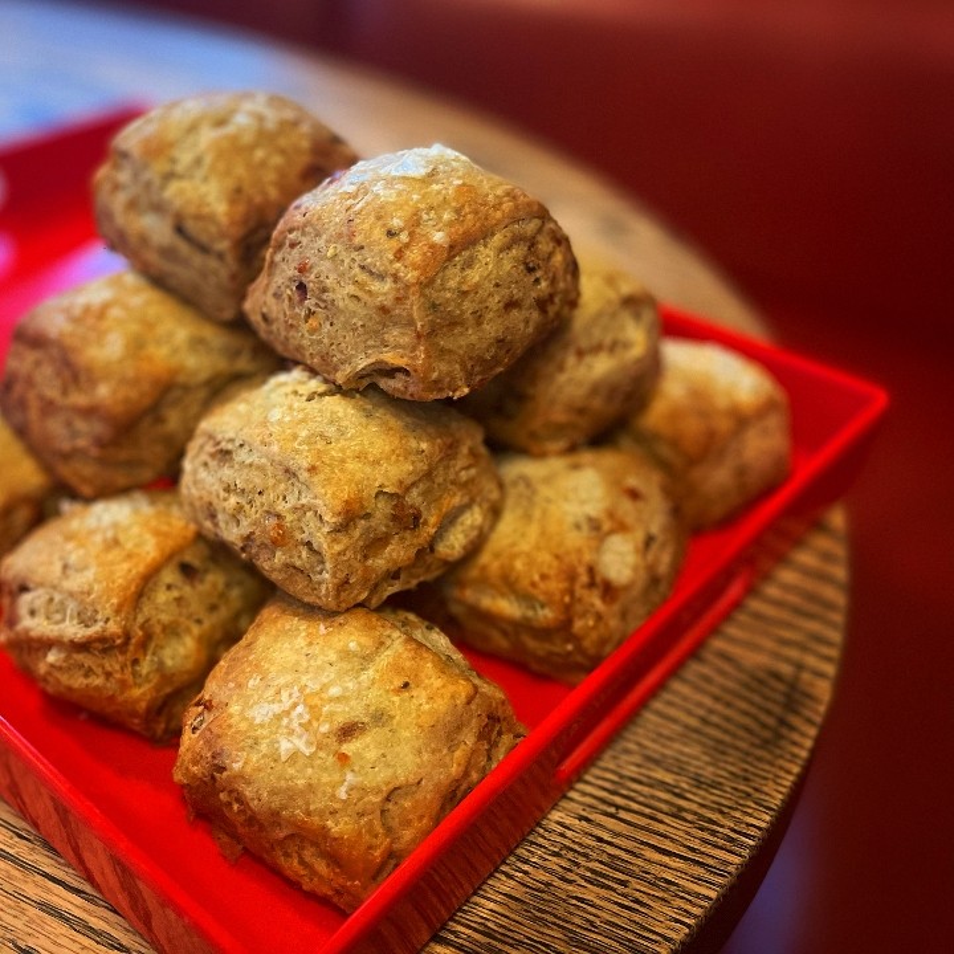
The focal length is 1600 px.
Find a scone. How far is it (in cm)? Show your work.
Location: (338, 742)
Edge pixels: (184, 787), (502, 694)
Span in the image = sqrt((502 - 184)^2 + (787 - 694)^2) = 331 px
Actual span ≈ 7.0 cm
Depth = focal length * actual span / span in the image = 1600 * 7.0 / 331 = 33.8 cm
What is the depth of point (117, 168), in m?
0.411
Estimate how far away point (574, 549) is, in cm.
38.5
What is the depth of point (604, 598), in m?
0.381
